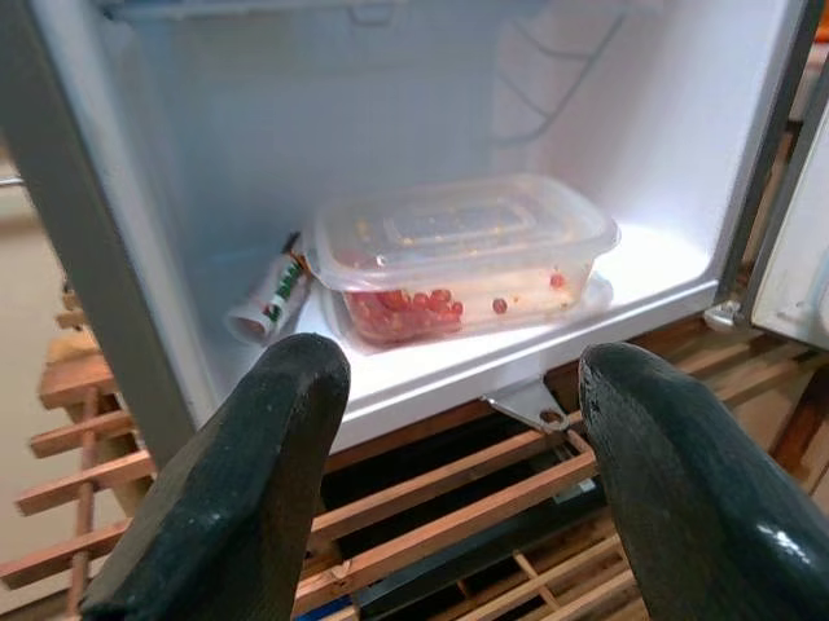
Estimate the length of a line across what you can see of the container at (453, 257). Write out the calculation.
Physical span ≈ 19.6 cm
Edges: (318, 277), (617, 235)
Span in pixels = √((617 - 318)² + (277 - 235)²) = 302 px
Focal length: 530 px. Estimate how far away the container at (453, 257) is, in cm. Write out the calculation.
Depth = focal length × physical span / span in pixels = 530 × 19.6 / 302 = 34.4 cm
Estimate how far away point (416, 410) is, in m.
0.32
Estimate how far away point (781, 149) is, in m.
0.34
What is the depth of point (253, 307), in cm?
33.9
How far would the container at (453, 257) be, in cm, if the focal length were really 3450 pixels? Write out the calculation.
Depth = focal length × physical span / span in pixels = 3450 × 19.6 / 302 = 223.9 cm
